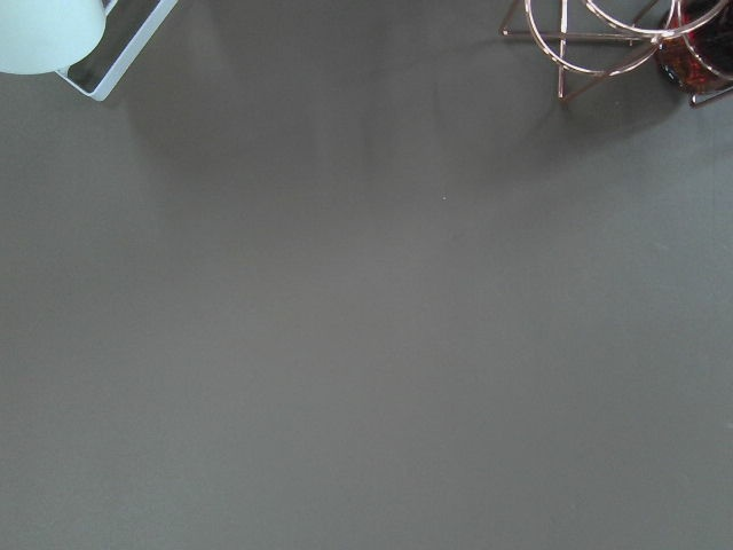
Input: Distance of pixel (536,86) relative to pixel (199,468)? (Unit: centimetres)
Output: 34.8
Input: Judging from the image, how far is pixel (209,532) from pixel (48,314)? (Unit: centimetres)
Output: 18.8
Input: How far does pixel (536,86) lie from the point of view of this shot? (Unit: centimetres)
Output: 35.7
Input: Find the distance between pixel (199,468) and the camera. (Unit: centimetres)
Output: 37.2
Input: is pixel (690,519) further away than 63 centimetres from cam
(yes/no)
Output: No.
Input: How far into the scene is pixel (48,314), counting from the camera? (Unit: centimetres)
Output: 36.5
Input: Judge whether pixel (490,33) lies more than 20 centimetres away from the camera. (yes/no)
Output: Yes.
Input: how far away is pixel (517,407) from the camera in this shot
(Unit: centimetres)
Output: 37.0
